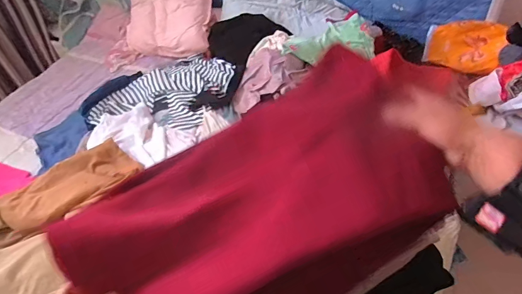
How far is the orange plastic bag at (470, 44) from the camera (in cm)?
130.1
